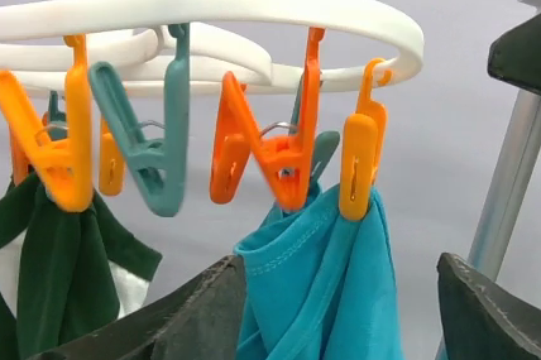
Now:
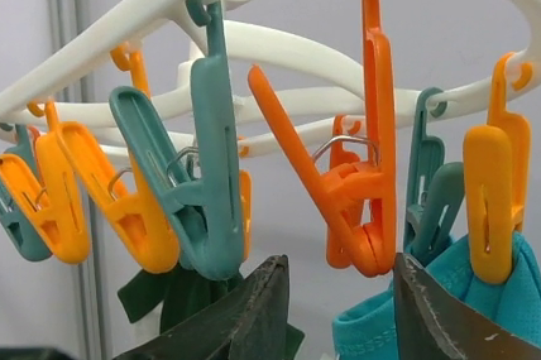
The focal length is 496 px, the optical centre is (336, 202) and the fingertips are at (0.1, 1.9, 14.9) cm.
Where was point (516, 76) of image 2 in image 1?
[380, 75]
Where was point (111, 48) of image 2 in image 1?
[69, 33]
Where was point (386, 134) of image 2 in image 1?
[309, 128]
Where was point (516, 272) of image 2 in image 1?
[369, 213]
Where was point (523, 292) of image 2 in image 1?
[374, 227]
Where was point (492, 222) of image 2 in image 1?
[358, 180]
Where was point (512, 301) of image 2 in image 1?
[366, 234]
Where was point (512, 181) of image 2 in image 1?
[374, 151]
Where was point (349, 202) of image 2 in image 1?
[280, 168]
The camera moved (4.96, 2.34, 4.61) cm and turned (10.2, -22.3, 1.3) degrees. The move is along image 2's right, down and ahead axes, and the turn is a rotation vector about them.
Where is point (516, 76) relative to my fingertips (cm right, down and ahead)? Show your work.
Match in image 1: (380, 75)
Lens distortion: small
Without the rotation = (380, 75) rotated by (-10.2, 22.3, -1.3) degrees = (586, 154)
Disparity in y = 154 - 76 = 78 px
Pixels from centre = 154 - 202 = -48 px
Depth = (focal length × move down - pixels from centre × move ahead) / disparity = (496 × 2.34 - (-48) × 4.61) / 78 = (1160.64 - (-221.28)) / 78 = 1381.92 / 78 = 17.7 cm
Right of the camera = (x - centre x) × depth / focal length = (516 - 336) × 17.7 / 496 = 6.4 cm
Down from the camera = (y - centre y) × depth / focal length = (76 - 202) × 17.7 / 496 = -4.5 cm
Offset = (right, down, depth) - fingertips = (6.4, -4.5, 17.7) - (0.1, 1.9, 14.9) = (6.3, -6.4, 2.8) cm
Would closing now pinch that exact spot? no
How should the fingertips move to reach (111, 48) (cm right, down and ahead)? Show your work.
Match in image 1: (69, 33)
Lens distortion: small
Without the rotation = (69, 33) rotated by (-10.2, 22.3, -1.3) degrees = (288, 144)
Disparity in x = 288 - 111 = 177 px
Pixels from centre = 288 - 336 = -48 px
Depth = (focal length × move right - pixels from centre × move ahead) / disparity = (496 × 4.96 - (-48) × 4.61) / 177 = (2460.16 - (-221.28)) / 177 = 2681.44 / 177 = 15.1 cm
Right of the camera = (x - centre x) × depth / focal length = (111 - 336) × 15.1 / 496 = -6.8 cm
Down from the camera = (y - centre y) × depth / focal length = (48 - 202) × 15.1 / 496 = -4.7 cm
Offset = (right, down, depth) - fingertips = (-6.8, -4.7, 15.1) - (0.1, 1.9, 14.9) = (-6.9, -6.6, 0.2) cm
Would closing now pinch that exact spot? no
